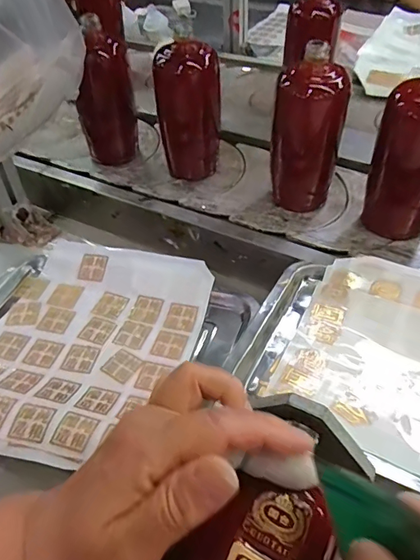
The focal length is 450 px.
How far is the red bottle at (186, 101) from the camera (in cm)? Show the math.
Opposite edges: (184, 39), (192, 181)
Real size: about 18.8 cm
Apparent size = sqrt((192 - 184)^2 + (181 - 39)^2) = 142 px
Depth = focal length * real size / apparent size = 450 * 18.8 / 142 = 59.6 cm
